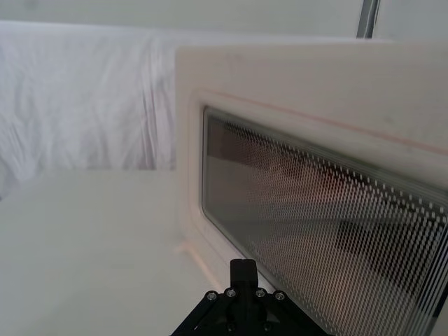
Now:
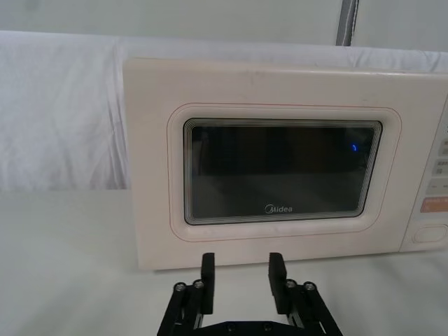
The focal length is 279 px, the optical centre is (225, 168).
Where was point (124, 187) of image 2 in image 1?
[155, 169]
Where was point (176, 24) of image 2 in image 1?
[203, 18]
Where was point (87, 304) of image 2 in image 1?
[136, 258]
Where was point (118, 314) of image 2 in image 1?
[163, 267]
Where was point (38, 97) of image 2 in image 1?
[81, 84]
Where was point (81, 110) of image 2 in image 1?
[118, 97]
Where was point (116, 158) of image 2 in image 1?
[148, 142]
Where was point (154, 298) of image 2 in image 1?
[192, 256]
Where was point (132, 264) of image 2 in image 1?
[171, 230]
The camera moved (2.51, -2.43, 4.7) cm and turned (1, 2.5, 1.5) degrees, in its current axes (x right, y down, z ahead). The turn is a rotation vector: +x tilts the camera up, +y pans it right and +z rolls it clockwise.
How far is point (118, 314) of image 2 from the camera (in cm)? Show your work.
Same point in image 1: (163, 267)
Lens distortion: small
Corrected for the turn = (163, 267) rotated by (-1, -2.5, -1.5) degrees = (152, 275)
Parallax in y = 275 − 314 = -39 px
Pixels from centre = 275 − 168 = 107 px
Depth = (focal length × move down − pixels from centre × move ahead) / parallax = (279 × (-2.43) − 107 × 4.7) / (-39) = (-677.97 − 502.9) / (-39) = -1180.87 / (-39) = 30.3 cm
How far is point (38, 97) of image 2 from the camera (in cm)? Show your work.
Same point in image 1: (81, 84)
Lens distortion: small
Corrected for the turn = (81, 84) rotated by (-1, -2.5, -1.5) degrees = (64, 91)
Parallax in x = 64 − 38 = 26 px
Pixels from centre = 64 − 225 = -161 px
Depth = (focal length × move right − pixels from centre × move ahead) / parallax = (279 × 2.51 − (-161) × 4.7) / 26 = (700.29 − (-756.7)) / 26 = 1456.99 / 26 = 56.0 cm
